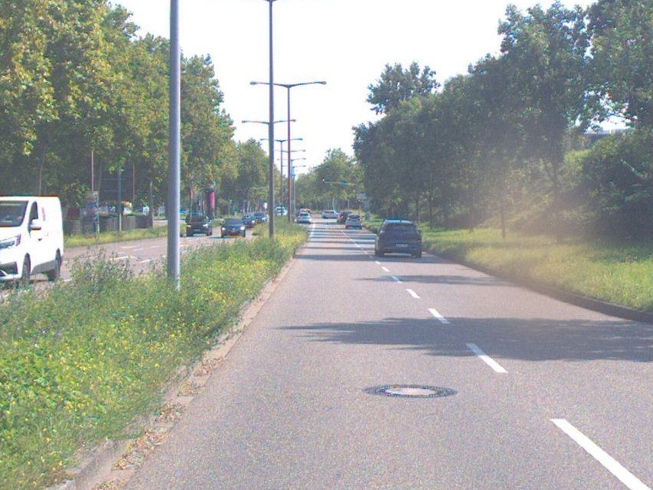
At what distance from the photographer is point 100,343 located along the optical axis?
10.7 meters

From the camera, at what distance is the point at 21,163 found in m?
66.2

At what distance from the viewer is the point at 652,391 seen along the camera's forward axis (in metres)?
11.0

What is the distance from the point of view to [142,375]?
1005 centimetres

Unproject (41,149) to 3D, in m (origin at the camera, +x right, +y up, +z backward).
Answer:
(-15.05, 4.81, -66.08)

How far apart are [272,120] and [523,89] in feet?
34.7

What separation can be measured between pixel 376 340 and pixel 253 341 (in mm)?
1562

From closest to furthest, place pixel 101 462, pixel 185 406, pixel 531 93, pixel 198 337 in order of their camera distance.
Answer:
pixel 101 462, pixel 185 406, pixel 198 337, pixel 531 93

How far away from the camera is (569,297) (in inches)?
976

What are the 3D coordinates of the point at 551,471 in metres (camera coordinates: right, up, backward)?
(1.38, -1.32, -7.57)

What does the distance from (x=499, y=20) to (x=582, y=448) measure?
42.0 m

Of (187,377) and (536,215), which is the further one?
(536,215)

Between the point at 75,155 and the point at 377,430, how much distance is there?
69819 mm

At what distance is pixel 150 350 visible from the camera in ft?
34.7

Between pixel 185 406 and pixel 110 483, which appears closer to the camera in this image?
pixel 110 483

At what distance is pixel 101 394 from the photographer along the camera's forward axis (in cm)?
890

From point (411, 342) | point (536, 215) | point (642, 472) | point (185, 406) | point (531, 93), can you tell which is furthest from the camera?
point (536, 215)

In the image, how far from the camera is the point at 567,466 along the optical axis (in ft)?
25.2

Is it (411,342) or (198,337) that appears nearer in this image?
(198,337)

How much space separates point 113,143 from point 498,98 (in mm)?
24410

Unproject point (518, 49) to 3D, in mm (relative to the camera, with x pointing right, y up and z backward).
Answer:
(7475, 7227, -47622)

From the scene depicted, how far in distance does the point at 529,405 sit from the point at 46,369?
415 cm

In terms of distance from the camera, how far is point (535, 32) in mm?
46391
